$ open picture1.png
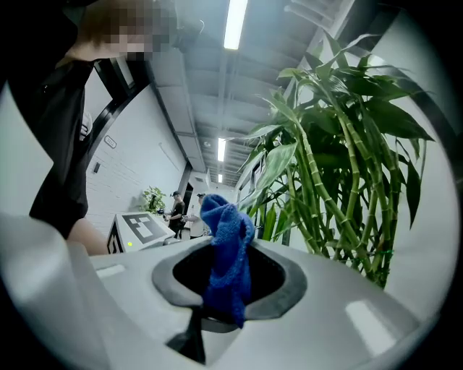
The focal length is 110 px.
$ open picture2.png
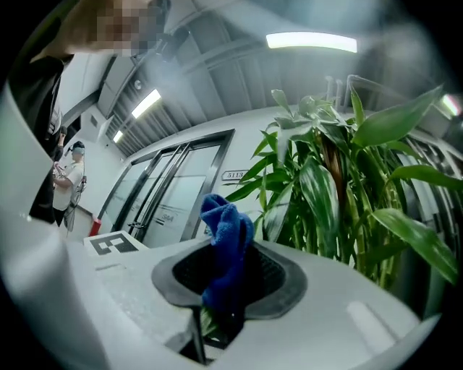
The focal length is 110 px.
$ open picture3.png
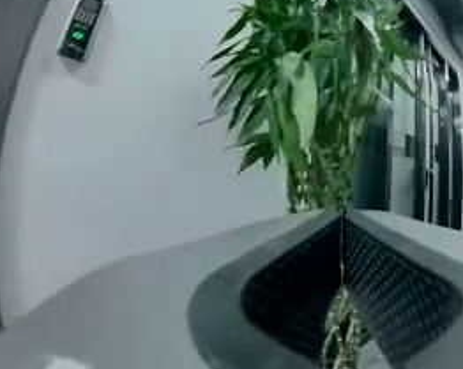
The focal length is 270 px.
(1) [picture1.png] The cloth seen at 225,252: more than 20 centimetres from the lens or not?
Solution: No
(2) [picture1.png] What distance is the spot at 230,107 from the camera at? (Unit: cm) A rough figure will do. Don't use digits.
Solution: Two hundred nine centimetres
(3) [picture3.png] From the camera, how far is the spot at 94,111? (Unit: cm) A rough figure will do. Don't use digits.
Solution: Seventy-six centimetres
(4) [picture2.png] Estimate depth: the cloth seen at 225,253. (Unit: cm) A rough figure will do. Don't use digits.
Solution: Eight centimetres
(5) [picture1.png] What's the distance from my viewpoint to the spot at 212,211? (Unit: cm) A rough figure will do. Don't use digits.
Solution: Ten centimetres
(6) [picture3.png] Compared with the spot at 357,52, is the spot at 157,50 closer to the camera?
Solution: No
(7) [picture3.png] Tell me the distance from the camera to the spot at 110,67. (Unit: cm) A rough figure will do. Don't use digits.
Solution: Seventy-six centimetres
